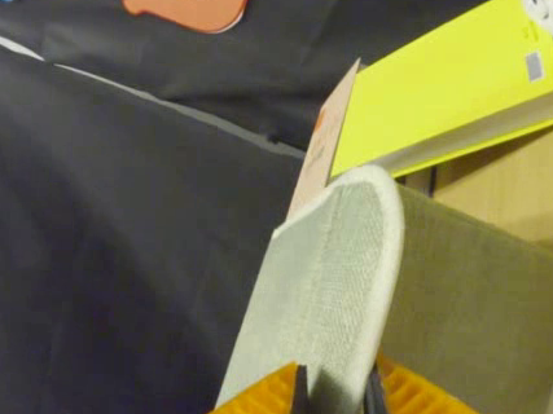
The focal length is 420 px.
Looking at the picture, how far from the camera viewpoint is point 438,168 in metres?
0.433

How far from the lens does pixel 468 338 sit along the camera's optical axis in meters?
0.177

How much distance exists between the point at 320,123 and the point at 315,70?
23.8cm

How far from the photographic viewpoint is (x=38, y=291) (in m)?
0.981

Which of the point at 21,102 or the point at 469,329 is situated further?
the point at 21,102

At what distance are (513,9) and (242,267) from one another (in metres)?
0.888

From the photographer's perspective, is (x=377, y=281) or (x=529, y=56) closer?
(x=377, y=281)

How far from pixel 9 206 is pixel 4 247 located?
0.132m

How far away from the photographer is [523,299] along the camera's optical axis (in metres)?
0.194

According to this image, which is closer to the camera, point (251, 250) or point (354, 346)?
point (354, 346)

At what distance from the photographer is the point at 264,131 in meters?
1.080

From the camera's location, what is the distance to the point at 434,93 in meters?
0.362

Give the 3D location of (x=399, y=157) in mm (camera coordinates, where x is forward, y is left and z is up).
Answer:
(382, -116, 54)

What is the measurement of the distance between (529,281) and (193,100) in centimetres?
100.0

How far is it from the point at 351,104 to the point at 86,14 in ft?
2.569

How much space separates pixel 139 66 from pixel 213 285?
0.668 meters

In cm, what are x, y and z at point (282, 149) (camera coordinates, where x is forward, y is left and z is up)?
(108.3, -1.5, 17.2)

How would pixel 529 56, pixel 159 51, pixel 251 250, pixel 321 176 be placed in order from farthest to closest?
pixel 251 250 → pixel 159 51 → pixel 321 176 → pixel 529 56

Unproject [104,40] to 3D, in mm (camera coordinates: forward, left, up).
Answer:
(930, 460, 477)

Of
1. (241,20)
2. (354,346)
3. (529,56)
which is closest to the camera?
(354,346)

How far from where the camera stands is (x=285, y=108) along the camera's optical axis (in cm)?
95.2

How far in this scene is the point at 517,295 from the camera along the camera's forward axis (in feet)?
0.633

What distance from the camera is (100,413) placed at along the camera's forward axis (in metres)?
0.970
